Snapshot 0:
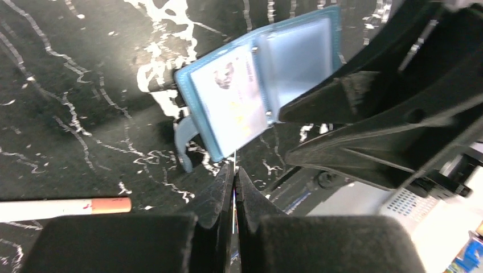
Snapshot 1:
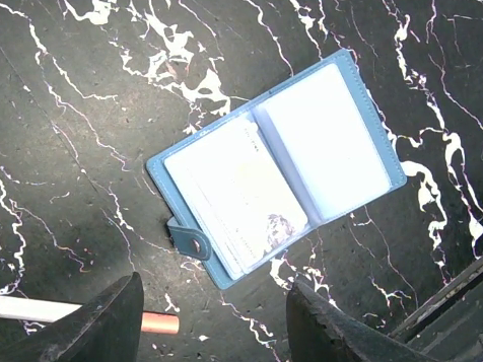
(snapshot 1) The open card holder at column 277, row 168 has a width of 0.101 m.
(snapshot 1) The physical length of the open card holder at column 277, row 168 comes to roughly 0.162 m.
